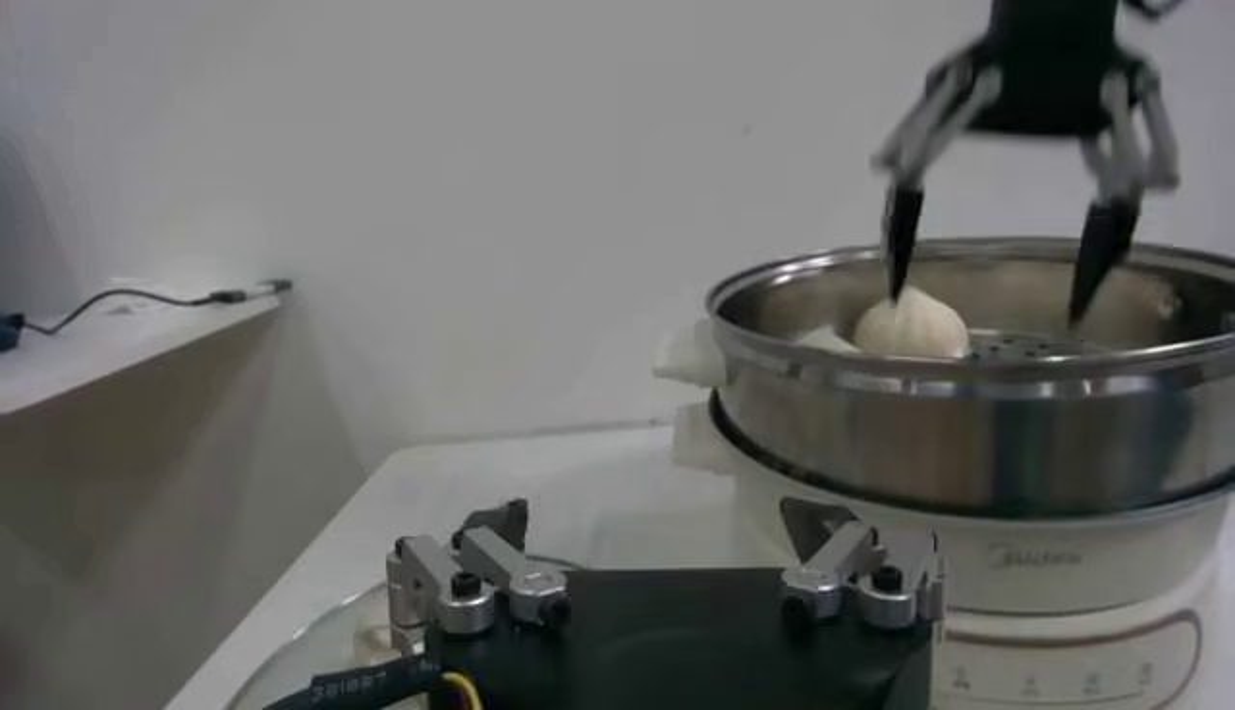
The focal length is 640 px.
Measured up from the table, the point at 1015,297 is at 18.9 cm.
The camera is 32.7 cm above the table.
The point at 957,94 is 33.2 cm above the table.
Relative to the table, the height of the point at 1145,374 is 22.2 cm.
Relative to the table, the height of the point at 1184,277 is 21.7 cm.
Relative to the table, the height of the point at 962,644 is 8.3 cm.
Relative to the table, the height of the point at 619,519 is 0.0 cm.
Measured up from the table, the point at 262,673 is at 0.0 cm.
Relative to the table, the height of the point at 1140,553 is 13.6 cm.
